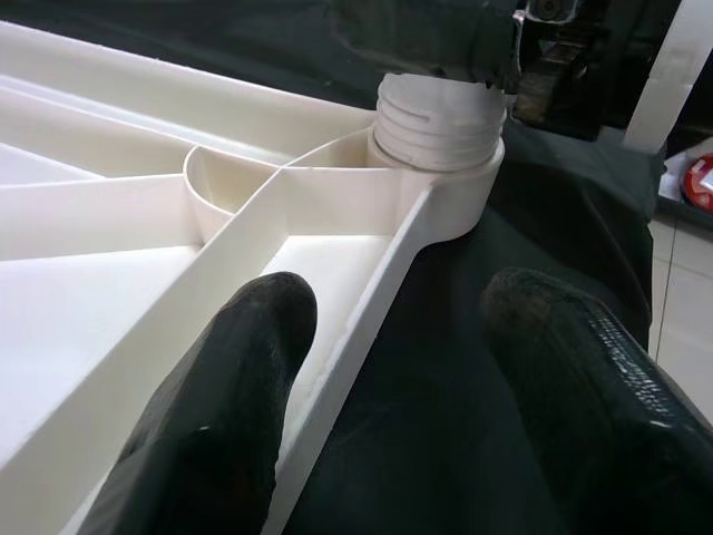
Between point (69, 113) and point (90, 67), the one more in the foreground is point (69, 113).
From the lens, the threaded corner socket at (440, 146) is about 5.2 inches away.
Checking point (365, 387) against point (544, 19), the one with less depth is point (544, 19).
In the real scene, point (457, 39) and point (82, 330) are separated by 4.9 inches, point to point.
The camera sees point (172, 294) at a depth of 3.8 inches.
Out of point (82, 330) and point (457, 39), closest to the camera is point (457, 39).
